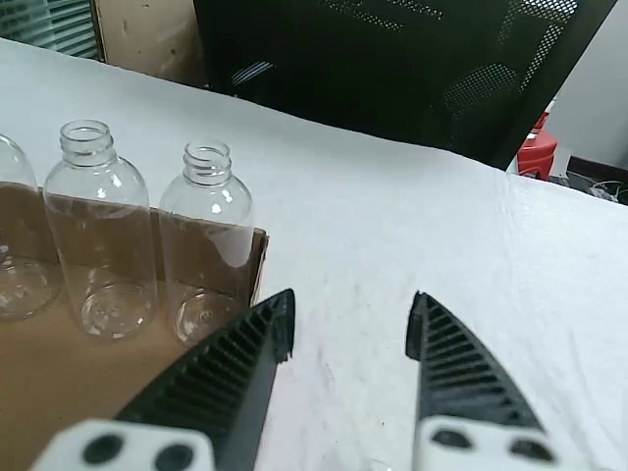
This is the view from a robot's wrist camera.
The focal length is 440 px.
what's the real distance the bottles at x=204, y=240 to the spot at pixel x=21, y=320
Report lengths in millimetres.
Answer:
119 millimeters
Give the depth of the bottles at x=204, y=240 relative to the camera. Report lengths in millimetres.
Answer:
196 millimeters
I want to know how far the spot at pixel x=362, y=279 is from the camera. Report lengths in millimetres.
Answer:
295 millimeters
